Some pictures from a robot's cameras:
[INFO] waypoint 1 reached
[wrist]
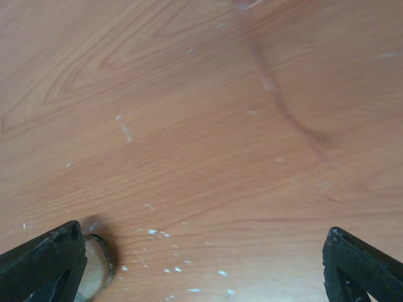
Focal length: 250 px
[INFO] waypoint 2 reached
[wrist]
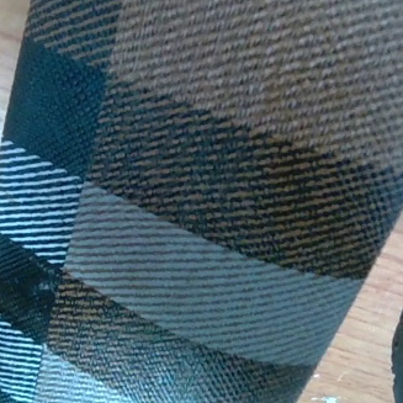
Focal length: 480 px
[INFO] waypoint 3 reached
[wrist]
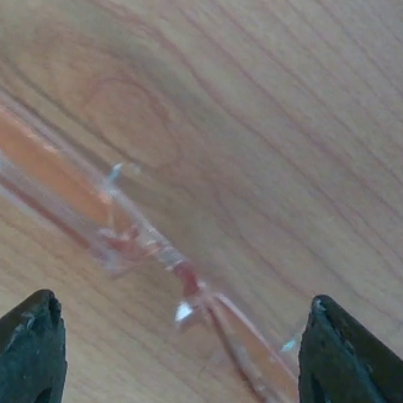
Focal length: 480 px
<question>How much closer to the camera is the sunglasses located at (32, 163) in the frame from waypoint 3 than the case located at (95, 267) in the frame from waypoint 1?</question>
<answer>12 cm</answer>
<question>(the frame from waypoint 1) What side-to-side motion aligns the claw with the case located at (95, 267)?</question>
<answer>left by 11 cm</answer>
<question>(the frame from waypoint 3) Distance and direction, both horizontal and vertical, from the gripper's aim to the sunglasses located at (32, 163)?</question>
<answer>left by 4 cm and up by 2 cm</answer>
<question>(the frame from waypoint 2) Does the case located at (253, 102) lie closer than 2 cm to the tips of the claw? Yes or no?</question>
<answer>no</answer>
